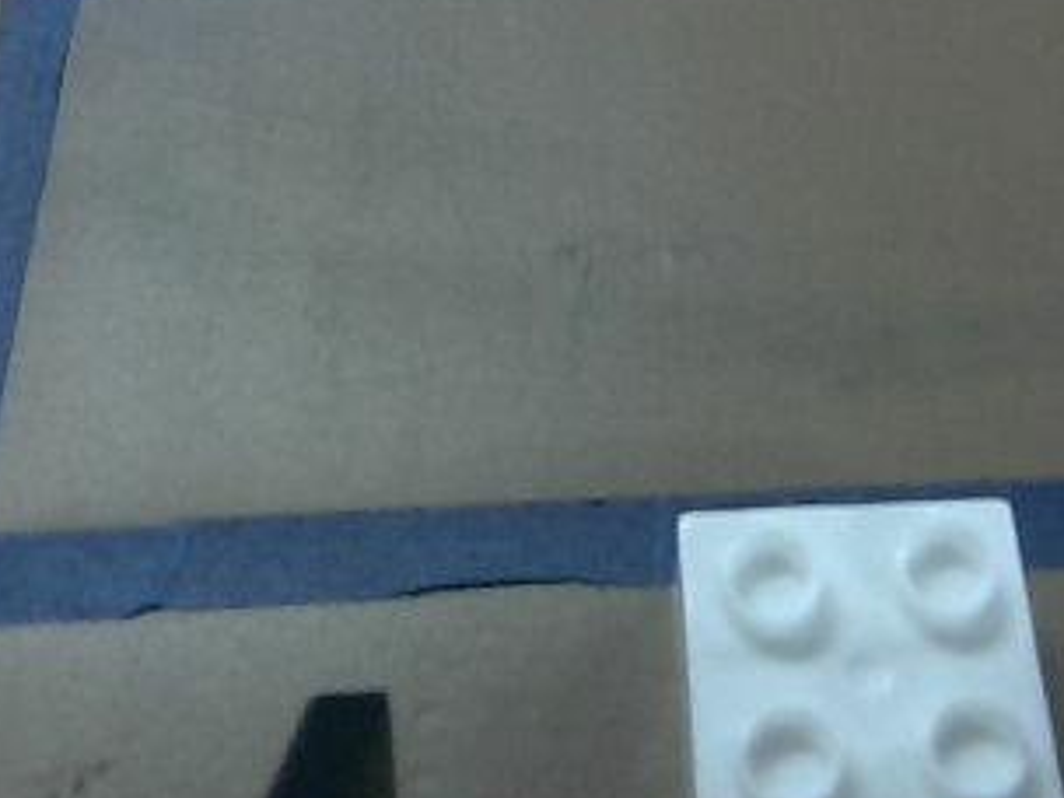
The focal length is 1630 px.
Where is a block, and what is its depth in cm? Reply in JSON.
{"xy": [873, 740], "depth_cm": 14.5}
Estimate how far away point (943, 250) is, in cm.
19.6
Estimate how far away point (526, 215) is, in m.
0.198
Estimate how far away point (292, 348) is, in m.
0.188
